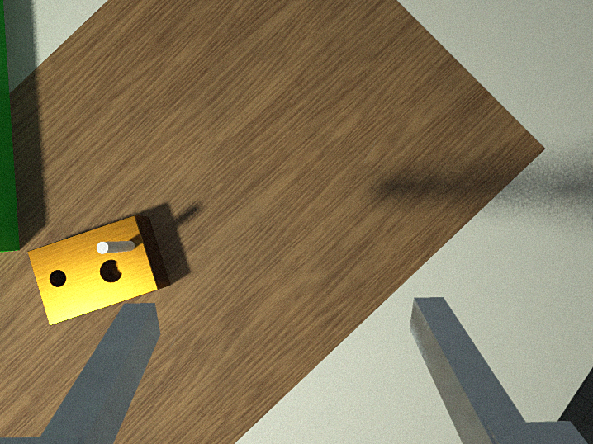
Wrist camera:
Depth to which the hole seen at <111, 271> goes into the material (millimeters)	12
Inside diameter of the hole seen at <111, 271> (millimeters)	16
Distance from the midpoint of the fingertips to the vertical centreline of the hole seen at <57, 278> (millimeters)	169
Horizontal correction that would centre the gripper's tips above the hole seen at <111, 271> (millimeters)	131
